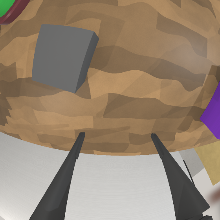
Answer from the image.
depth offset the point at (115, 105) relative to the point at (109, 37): 4.3 cm
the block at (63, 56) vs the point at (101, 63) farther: The point at (101, 63)
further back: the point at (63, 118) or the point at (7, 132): The point at (7, 132)
